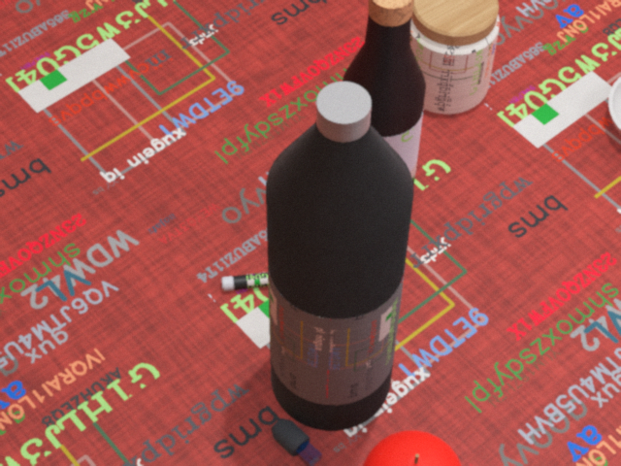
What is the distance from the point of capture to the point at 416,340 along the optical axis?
1024mm

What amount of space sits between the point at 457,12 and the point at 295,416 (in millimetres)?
344

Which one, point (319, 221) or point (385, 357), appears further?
point (385, 357)

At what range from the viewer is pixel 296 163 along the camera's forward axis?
78.4 centimetres

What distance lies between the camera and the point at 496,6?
108.4 cm

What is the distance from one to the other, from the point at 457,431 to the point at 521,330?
99 mm

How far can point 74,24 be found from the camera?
3.940 ft

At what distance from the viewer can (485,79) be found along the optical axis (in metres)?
1.127

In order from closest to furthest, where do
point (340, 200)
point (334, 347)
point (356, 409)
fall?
point (340, 200) → point (334, 347) → point (356, 409)

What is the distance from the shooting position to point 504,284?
1.053m

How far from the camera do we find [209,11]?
121.2 centimetres

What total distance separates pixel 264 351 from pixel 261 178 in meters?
0.161

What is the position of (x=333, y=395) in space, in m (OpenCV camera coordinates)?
(0.016, 0.111, 0.937)

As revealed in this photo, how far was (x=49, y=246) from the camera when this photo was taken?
106.9cm

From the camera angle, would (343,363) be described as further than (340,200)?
Yes

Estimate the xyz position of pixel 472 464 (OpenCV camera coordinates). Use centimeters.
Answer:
(11.4, 16.3, 96.8)

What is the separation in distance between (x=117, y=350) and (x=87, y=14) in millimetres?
343
